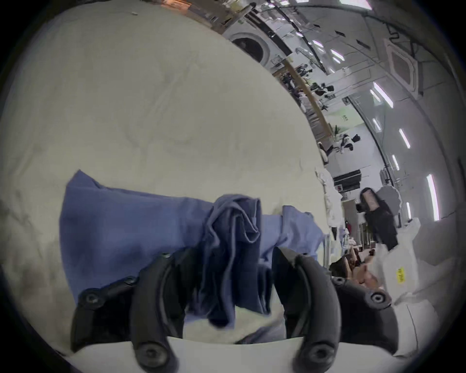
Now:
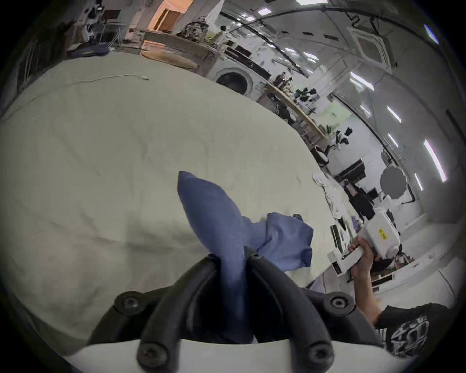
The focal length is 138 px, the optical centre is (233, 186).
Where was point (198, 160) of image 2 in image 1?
[142, 91]
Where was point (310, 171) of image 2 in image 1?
[313, 162]
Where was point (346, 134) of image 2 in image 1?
[353, 140]
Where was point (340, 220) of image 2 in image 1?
[333, 229]
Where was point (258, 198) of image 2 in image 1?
[234, 175]
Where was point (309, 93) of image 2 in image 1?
[326, 89]
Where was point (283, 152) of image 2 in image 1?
[288, 127]
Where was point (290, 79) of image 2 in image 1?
[310, 70]
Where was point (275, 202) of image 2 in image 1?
[263, 188]
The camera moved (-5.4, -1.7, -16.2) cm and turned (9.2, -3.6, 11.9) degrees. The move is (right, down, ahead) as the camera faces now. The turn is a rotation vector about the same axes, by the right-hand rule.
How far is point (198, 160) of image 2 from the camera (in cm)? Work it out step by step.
Match in image 1: (142, 91)
Lens distortion: too large to triangulate
Depth ~ 31.8 cm
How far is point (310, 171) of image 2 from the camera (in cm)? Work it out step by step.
Match in image 1: (313, 162)
Lens distortion: too large to triangulate
Depth ~ 79.1 cm
